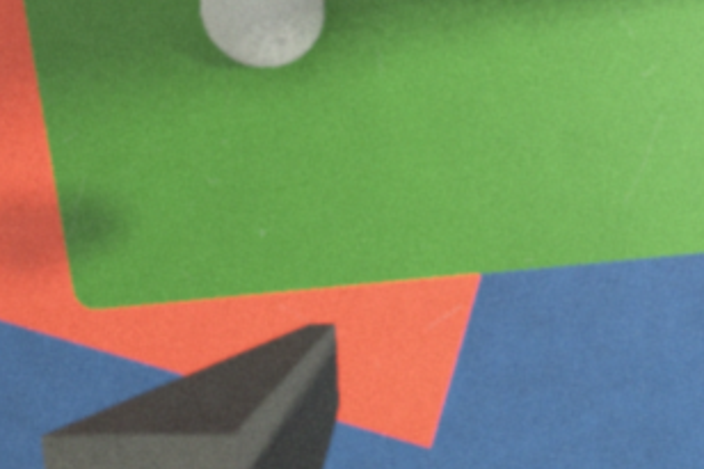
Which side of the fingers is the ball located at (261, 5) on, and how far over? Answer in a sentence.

Taken left-right from the claw, the ball located at (261, 5) is located 4.5 inches left.

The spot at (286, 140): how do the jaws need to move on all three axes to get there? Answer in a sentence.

Getting the fingertips onto the spot at (286, 140) requires moving 4.7 inches left, 0.3 inches up and 10.7 inches forward.

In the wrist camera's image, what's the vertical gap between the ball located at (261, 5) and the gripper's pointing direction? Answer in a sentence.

In the tool frame, the up-or-down offset from the tool line to the ball located at (261, 5) is 3.2 inches up.

